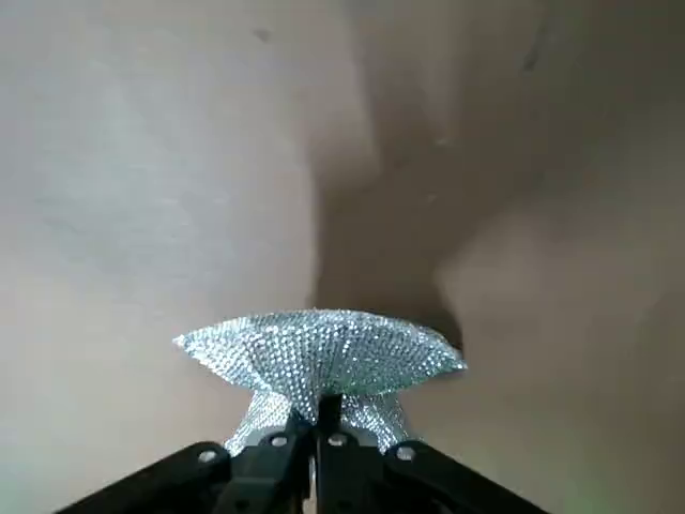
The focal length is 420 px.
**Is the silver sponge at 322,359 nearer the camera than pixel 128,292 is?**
yes

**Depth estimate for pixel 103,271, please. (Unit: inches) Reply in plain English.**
The camera is 7.3 inches from pixel 103,271.

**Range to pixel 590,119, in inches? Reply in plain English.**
I'd estimate 5.4 inches.

